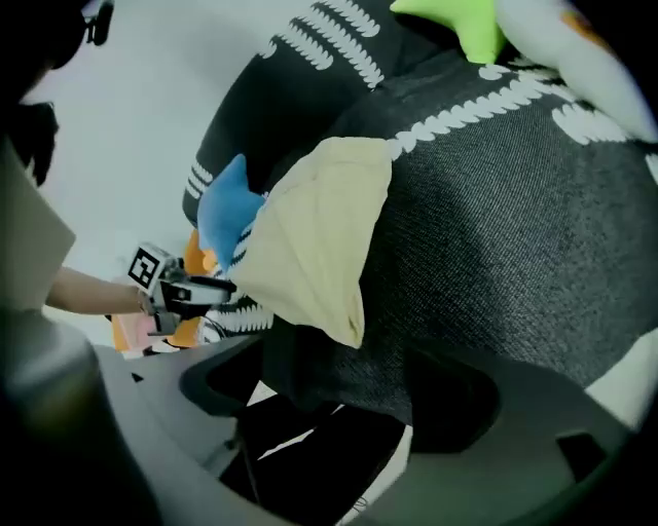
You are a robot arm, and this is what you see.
- The spot at pixel x=439, y=156 and the spot at pixel x=372, y=119: which of them is farther from the lens?
= spot at pixel x=372, y=119
- Range to the spot at pixel x=221, y=210 in cm?
= 36.8
- Distance of the spot at pixel x=413, y=207 from the lens in cm?
= 11.6
- What is the direct line distance between the spot at pixel x=439, y=156 and the spot at pixel x=225, y=297 in cm?
= 33.6
- What's the camera's distance to the spot at pixel x=352, y=129 in cm?
= 23.4
- What's the 3D distance the spot at pixel x=275, y=360 to the spot at pixel x=221, y=210 in cm?
= 41.6
- What's the distance from my viewpoint to the spot at pixel x=275, y=360 in cm?
= 13.6
- What's the distance to the spot at pixel x=225, y=297 from the camera position in cm?
= 22.8
